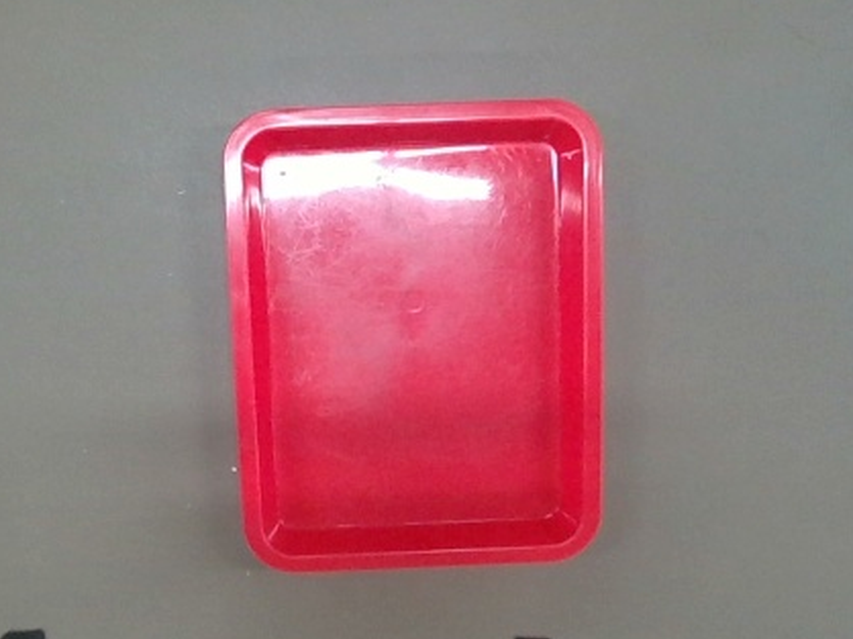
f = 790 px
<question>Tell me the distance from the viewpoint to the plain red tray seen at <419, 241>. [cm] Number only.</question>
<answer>58.4</answer>
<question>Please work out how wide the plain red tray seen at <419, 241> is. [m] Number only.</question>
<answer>0.262</answer>
